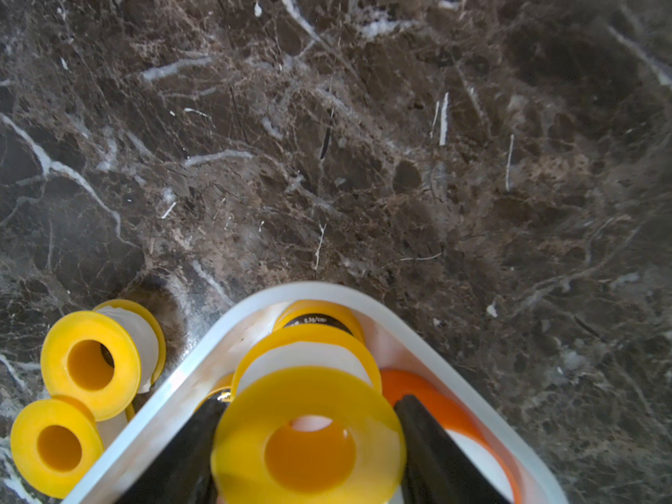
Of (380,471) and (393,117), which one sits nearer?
(380,471)

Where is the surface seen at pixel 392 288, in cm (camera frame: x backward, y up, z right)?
(-16.9, -2.0, 3.2)

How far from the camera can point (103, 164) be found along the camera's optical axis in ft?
0.522

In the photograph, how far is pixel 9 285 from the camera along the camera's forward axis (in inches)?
6.41

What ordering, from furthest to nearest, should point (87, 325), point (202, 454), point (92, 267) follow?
point (92, 267) → point (87, 325) → point (202, 454)

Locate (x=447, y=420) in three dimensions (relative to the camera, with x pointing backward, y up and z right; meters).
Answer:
(-0.120, -0.064, 0.044)

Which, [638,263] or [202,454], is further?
[638,263]

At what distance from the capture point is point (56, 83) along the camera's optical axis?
0.155 m

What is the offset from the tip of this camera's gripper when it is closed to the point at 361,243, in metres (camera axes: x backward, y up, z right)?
(-0.071, 0.055, 0.023)

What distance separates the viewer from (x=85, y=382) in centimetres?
14.7

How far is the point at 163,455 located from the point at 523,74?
218 mm

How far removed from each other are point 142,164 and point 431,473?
0.631 ft

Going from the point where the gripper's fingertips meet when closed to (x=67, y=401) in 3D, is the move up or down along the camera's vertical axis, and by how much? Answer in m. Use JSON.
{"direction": "down", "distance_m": 0.027}

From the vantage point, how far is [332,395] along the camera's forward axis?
0.078 metres

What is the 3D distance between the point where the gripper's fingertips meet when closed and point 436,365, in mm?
47

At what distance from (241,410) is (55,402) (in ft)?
0.495

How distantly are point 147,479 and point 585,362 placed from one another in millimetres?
215

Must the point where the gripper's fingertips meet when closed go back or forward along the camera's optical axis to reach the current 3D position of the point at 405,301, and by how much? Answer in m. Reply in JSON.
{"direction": "forward", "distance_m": 0.074}

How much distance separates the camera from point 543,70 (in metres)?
0.162

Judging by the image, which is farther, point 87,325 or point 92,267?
point 92,267

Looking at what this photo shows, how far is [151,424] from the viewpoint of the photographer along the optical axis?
107mm

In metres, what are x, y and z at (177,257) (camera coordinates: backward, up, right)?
(-0.164, -0.003, -0.097)

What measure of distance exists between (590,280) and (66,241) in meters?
0.310

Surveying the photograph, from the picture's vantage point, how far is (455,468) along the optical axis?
6.6 cm

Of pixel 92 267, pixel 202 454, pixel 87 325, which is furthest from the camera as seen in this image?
pixel 92 267

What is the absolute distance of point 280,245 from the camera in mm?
165

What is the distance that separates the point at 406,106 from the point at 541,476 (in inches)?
6.41
